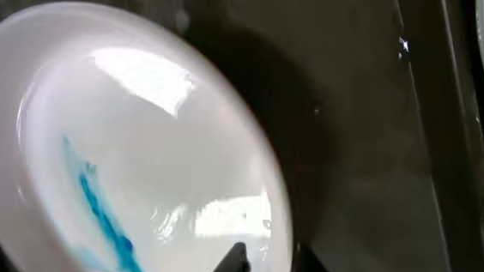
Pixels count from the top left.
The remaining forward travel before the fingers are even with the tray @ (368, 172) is 3.3 centimetres.
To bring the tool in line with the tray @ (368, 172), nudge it right.
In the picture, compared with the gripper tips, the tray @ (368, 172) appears higher.
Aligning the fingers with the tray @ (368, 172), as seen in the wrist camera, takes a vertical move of 1.5 centimetres up.
